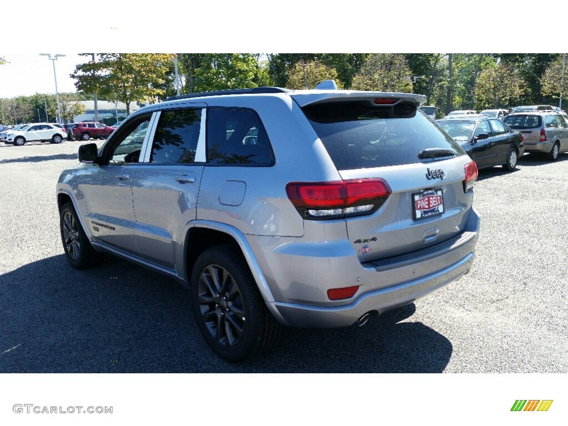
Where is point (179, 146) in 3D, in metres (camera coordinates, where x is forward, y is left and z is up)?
(3.98, 0.85, 0.55)

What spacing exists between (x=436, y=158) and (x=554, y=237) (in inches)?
163

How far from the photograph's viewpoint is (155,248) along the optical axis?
417cm

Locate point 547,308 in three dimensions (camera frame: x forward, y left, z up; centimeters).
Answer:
(427, -232, -84)

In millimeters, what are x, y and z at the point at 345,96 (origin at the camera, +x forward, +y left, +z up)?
(3174, -400, 762)

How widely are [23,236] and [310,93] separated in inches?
236

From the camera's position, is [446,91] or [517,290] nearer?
[517,290]

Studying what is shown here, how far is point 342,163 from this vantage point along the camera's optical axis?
9.72 ft

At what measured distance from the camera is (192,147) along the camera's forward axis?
383 centimetres

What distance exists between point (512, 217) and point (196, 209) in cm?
616

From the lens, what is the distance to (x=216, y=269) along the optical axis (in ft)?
11.4

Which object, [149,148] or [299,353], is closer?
[299,353]

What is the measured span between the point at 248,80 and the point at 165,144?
90.3 ft

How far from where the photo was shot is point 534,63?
61.5m

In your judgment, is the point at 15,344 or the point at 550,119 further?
the point at 550,119

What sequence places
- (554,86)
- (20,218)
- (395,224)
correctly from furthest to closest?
(554,86) → (20,218) → (395,224)

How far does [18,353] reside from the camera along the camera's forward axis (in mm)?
3701

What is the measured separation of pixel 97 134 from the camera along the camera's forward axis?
1710 inches

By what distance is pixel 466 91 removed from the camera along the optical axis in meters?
75.2

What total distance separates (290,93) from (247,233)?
101 centimetres

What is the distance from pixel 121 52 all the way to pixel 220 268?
26889mm

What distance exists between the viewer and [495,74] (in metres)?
44.2

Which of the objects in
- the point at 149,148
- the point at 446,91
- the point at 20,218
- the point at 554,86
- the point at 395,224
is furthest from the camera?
the point at 446,91
